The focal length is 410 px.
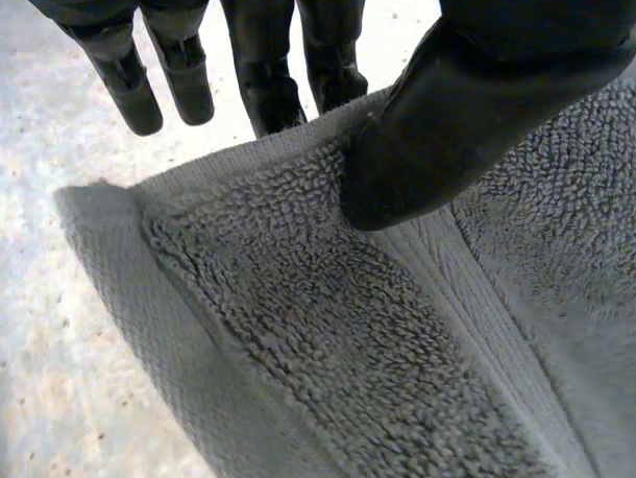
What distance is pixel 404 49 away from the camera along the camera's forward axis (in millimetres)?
800

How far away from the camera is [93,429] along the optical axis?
0.455m

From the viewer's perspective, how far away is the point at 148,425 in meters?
0.459

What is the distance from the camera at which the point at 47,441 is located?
17.68 inches

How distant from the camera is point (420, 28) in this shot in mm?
831

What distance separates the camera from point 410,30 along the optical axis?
0.821 meters

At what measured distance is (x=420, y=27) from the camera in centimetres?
83.1

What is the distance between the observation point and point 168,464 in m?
0.443
